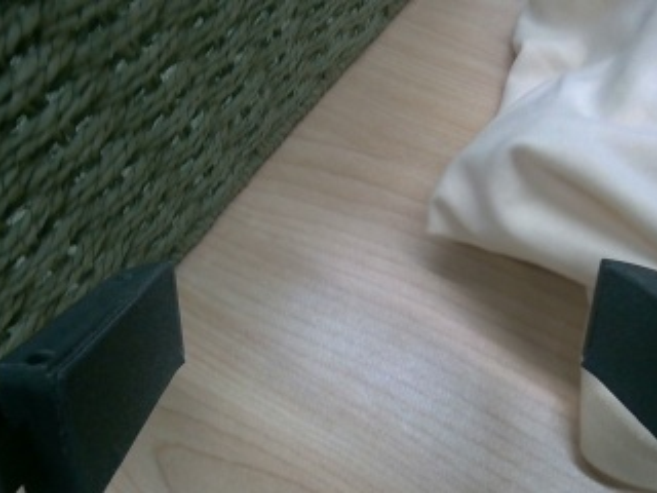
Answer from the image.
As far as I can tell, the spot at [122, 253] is 5.4 inches from the camera.
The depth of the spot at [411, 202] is 6.7 inches.
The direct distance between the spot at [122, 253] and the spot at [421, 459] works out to 4.3 inches.
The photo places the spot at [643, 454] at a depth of 3.9 inches.
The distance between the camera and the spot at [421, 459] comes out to 5.1 inches.
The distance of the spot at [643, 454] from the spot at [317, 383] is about 3.4 inches.
